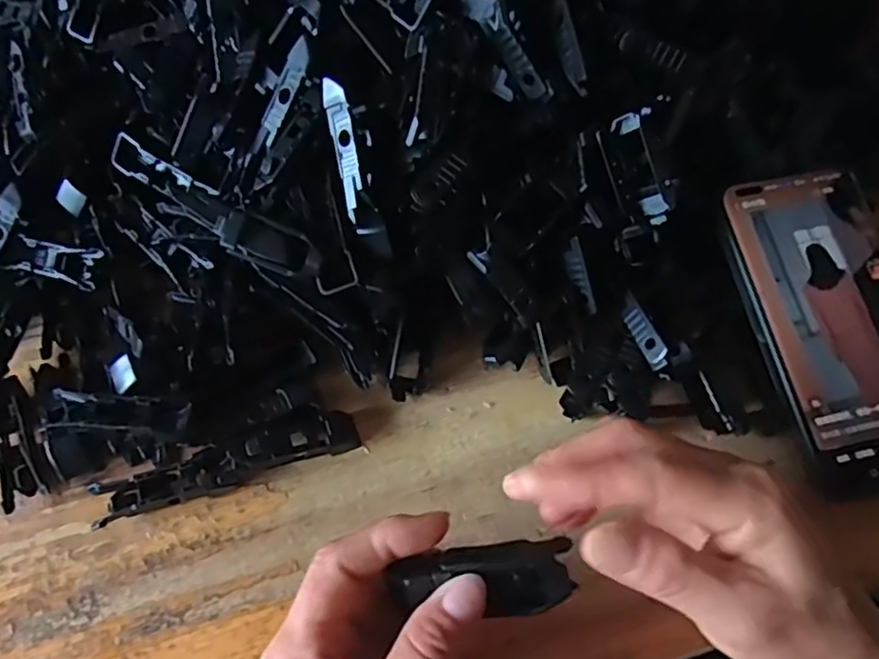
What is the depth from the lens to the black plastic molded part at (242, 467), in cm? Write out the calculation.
Opposite edges: (92, 525), (359, 435)
Physical size across the line of sight ≈ 13.3 cm
Size in the image = sqrt((359 - 92)^2 + (525 - 435)^2) = 282 px
Focal length ≈ 640 px
Depth = focal length * physical size / size in the image = 640 * 13.3 / 282 = 30.2 cm
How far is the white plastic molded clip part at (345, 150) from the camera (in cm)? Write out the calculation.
Opposite edges: (324, 77), (356, 224)
Physical size across the line of sight ≈ 6.9 cm
Size in the image = sqrt((356 - 324)^2 + (224 - 77)^2) = 150 px
Depth = focal length * physical size / size in the image = 640 * 6.9 / 150 = 29.4 cm
